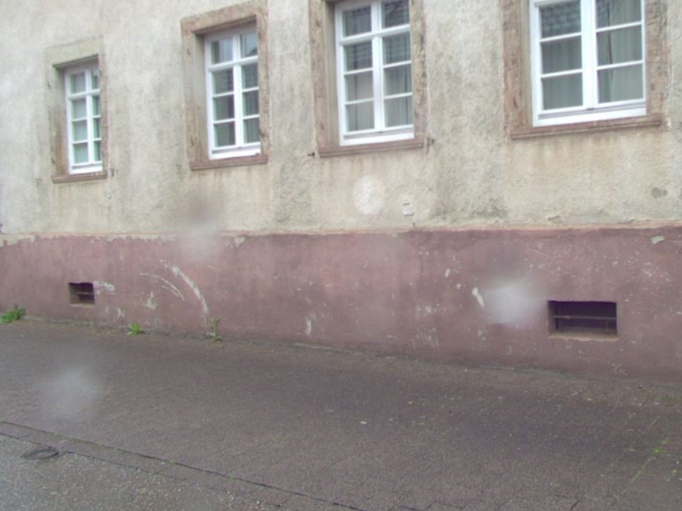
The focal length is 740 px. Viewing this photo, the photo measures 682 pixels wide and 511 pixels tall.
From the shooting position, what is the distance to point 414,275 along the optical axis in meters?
6.85

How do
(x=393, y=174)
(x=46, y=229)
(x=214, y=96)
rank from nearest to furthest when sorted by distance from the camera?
(x=393, y=174)
(x=214, y=96)
(x=46, y=229)

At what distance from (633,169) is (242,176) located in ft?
13.9

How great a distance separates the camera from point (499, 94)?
6.30 metres

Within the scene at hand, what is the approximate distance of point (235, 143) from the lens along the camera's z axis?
30.3 ft

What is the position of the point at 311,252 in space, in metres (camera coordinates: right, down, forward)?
(-0.29, -0.03, 7.59)

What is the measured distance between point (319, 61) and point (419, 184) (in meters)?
1.74

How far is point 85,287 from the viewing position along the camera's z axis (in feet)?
34.5

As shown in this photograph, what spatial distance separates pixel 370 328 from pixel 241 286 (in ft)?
5.72

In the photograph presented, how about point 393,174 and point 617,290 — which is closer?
point 617,290

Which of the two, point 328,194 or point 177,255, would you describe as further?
point 177,255

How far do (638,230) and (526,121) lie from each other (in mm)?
1304

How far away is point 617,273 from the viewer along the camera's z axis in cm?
569

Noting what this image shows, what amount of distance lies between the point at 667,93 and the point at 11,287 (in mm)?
9426

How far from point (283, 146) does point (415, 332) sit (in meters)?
2.43

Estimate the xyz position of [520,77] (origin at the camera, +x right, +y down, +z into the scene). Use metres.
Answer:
(1.53, -1.47, 6.20)

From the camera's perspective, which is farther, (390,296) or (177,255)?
(177,255)

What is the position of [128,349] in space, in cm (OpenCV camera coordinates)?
(-254, 109, 911)

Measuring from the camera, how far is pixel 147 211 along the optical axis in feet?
30.5

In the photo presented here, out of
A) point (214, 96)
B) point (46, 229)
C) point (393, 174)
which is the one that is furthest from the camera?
point (46, 229)

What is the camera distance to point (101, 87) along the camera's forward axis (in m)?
9.72

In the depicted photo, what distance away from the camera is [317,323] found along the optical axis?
765 centimetres

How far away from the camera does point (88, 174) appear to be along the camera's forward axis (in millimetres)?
9894
